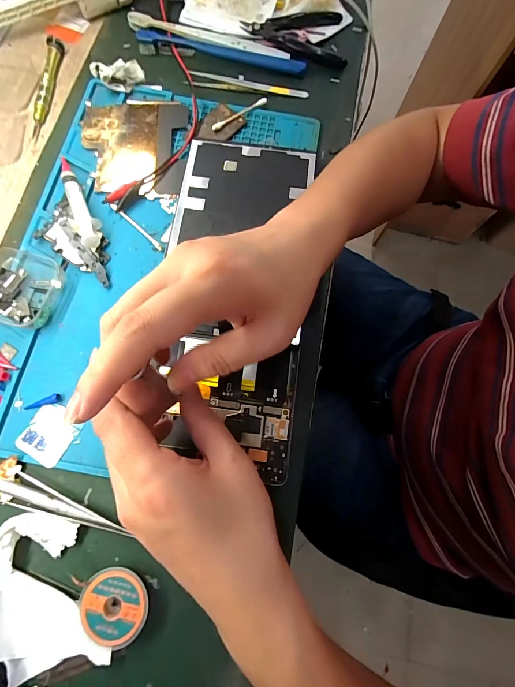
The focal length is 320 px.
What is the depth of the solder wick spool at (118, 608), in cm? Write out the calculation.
Edges: (113, 567), (113, 650)
Physical size parallel to the image plane ≈ 5.6 cm
Size in the image = 650 - 567 = 83 px
Depth = focal length * physical size / size in the image = 320 * 5.6 / 83 = 21.6 cm
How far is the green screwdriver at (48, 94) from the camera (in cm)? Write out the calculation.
Edges: (56, 38), (36, 140)
Physical size parallel to the image plane ≈ 11.0 cm
Size in the image = sqrt((56 - 36)^2 + (140 - 38)^2) = 104 px
Depth = focal length * physical size / size in the image = 320 * 11.0 / 104 = 33.8 cm
